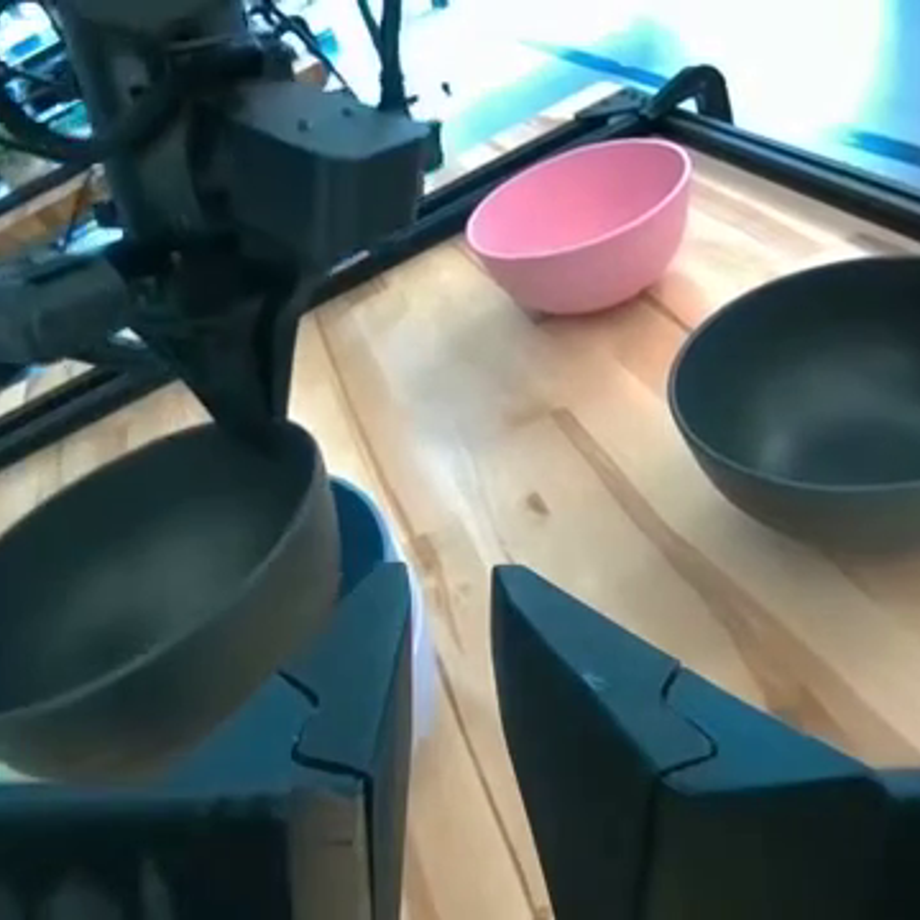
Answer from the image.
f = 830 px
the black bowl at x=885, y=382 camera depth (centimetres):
38.3
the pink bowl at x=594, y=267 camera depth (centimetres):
51.2
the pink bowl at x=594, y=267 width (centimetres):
13.0
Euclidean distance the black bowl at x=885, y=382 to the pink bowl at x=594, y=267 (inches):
7.3
